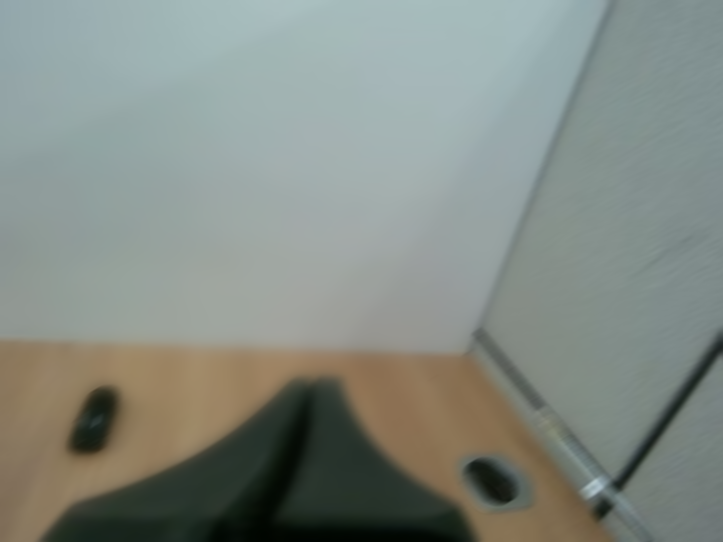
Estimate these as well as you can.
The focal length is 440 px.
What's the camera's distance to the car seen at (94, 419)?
39.3 centimeters
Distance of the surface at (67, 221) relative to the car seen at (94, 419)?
19.8 centimeters
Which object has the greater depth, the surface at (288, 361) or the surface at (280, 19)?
the surface at (288, 361)
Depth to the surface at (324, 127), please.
45.9 centimeters
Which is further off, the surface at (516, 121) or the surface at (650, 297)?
the surface at (516, 121)
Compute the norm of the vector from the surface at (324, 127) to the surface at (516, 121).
23.0 centimeters
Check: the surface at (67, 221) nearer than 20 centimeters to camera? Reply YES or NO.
NO
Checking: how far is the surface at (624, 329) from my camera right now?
44.8 centimeters
